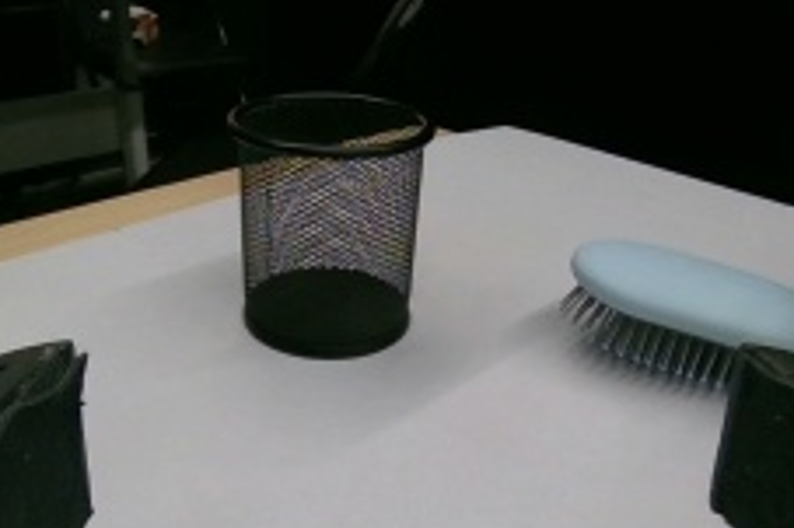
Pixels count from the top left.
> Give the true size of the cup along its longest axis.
around 12.5 centimetres
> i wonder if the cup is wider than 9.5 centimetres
no
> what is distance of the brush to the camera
around 32.8 centimetres
